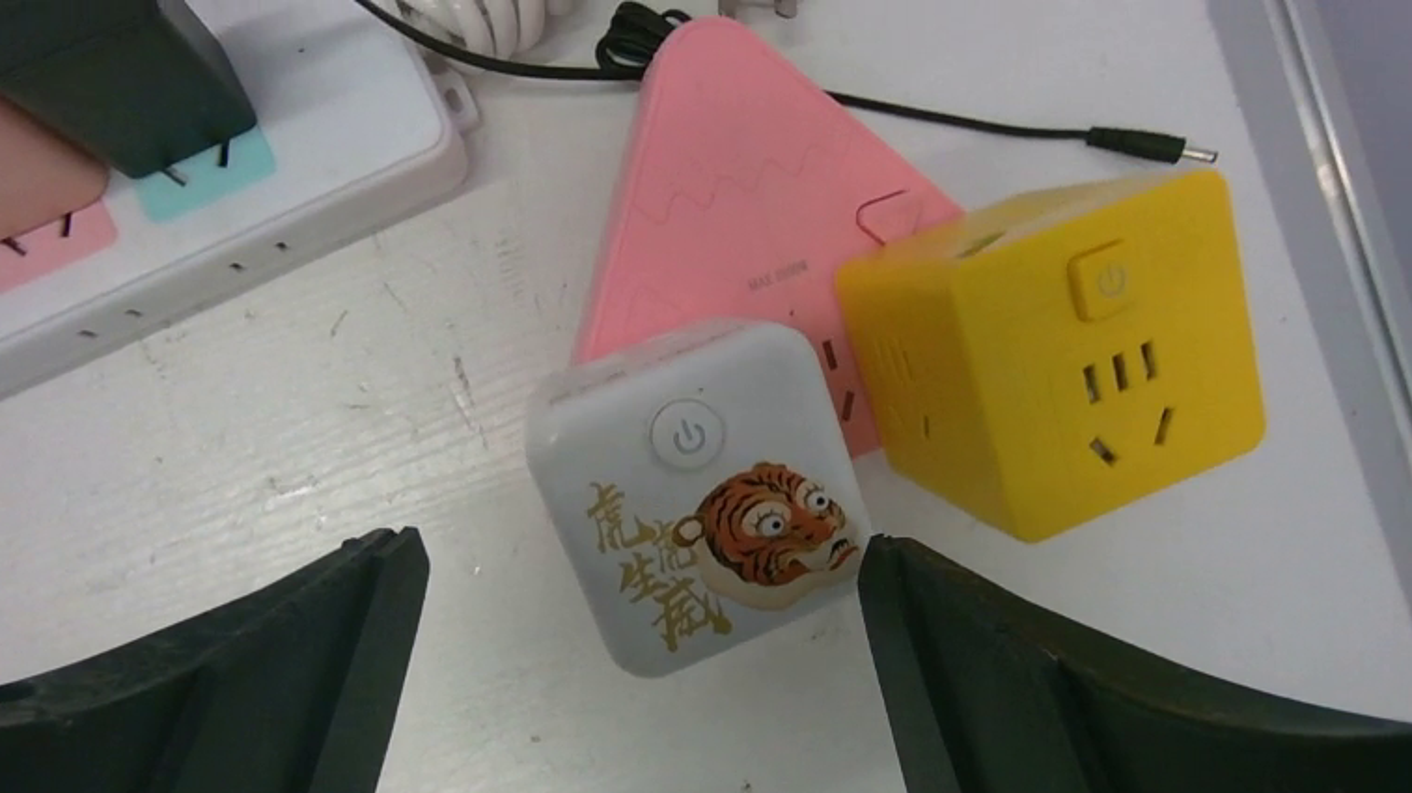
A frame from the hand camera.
> Suppose wrapping paper unrolled sideways across the frame reached the yellow cube socket seen at (1049,318) first and the white cube socket seen at (687,456) second. Which edge, left or right, did it start at?
right
> Suppose the image is rotated so its right edge becomes the top edge. Would the yellow cube socket seen at (1049,318) be below or above the white cube socket seen at (687,456)?
above
